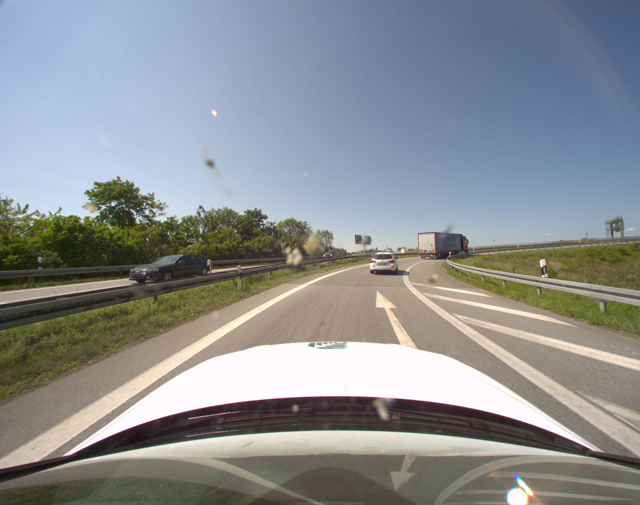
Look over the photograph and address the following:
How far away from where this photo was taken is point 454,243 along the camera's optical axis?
41240 mm

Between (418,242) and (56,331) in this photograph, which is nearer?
(56,331)

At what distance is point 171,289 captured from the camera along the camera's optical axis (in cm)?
666

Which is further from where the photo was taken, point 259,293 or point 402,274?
point 402,274

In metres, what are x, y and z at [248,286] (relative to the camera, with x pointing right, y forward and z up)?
(-3.11, 9.77, -1.41)

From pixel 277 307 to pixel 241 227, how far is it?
110 ft

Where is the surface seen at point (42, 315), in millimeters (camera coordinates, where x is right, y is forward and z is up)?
(-4622, 3924, -1038)

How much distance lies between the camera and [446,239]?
38560 mm

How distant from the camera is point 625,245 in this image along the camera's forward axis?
49.1m

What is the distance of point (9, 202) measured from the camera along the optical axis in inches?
663

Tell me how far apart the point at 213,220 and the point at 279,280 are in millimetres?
24652

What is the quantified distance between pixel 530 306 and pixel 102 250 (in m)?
21.9

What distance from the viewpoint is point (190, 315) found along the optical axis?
18.3ft

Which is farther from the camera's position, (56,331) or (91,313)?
(91,313)

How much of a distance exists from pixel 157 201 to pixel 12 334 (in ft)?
86.5

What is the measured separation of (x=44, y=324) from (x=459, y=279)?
15401 millimetres

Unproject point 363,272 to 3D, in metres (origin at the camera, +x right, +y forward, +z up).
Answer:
(2.84, 17.42, -1.54)

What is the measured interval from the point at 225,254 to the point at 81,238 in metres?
13.6

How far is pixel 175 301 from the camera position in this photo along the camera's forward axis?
709 centimetres

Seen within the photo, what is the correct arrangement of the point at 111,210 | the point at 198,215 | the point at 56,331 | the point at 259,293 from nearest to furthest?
the point at 56,331, the point at 259,293, the point at 111,210, the point at 198,215

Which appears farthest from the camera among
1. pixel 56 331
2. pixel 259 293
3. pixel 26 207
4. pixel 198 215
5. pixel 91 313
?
pixel 198 215

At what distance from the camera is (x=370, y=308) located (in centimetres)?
652

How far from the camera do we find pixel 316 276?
14.8 metres
